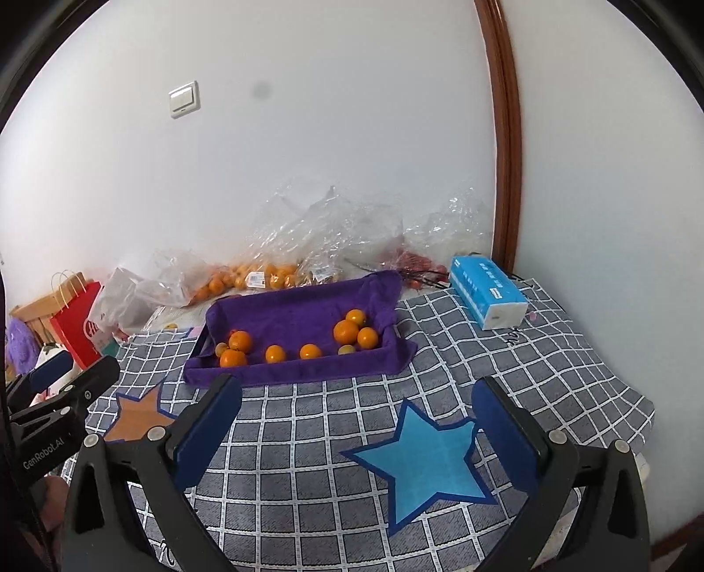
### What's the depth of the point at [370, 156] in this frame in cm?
57.4 centimetres.

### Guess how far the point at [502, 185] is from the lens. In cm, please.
58.8 centimetres.

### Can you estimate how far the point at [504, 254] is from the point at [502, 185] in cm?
19.8 centimetres.

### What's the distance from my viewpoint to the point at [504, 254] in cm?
68.1 centimetres.

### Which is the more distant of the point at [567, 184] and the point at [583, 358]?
The point at [567, 184].

